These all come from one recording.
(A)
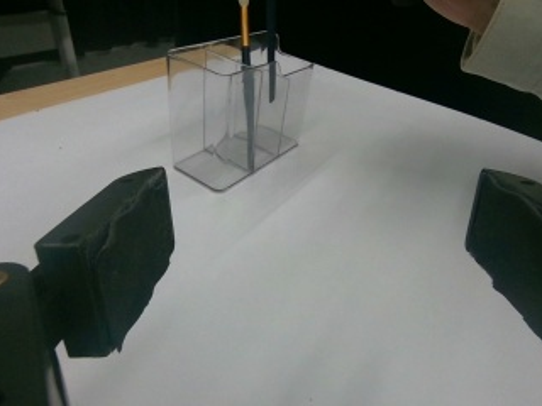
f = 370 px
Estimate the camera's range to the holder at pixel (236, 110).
It's 27.8 centimetres away.

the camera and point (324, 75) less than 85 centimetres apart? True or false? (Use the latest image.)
True

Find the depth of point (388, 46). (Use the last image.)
It's roughly 81.6 centimetres from the lens.

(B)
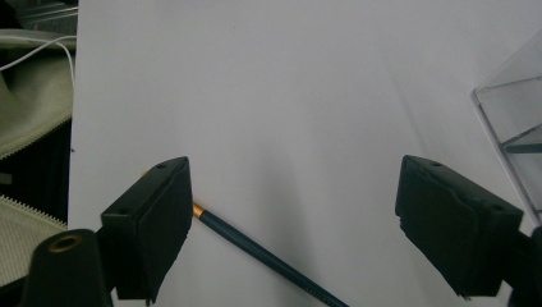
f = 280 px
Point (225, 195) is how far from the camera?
I'd say 17.4 centimetres.

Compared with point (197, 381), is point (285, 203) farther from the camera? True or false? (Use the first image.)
True

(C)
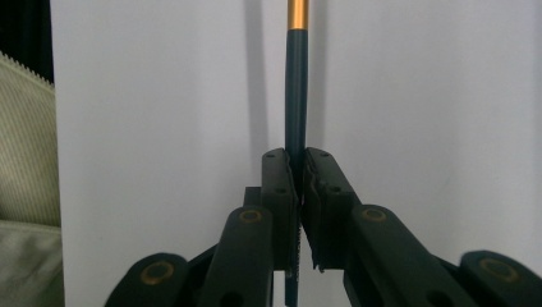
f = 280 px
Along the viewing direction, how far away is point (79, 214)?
Around 13.8 centimetres.

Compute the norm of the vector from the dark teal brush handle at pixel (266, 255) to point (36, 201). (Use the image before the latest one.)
It's about 17.8 centimetres.

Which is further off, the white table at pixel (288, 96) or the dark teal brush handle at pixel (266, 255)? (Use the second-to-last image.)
The white table is deeper.

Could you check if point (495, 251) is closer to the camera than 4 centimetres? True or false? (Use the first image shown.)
False

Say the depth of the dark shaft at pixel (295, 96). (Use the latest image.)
I'd estimate 8.6 centimetres.

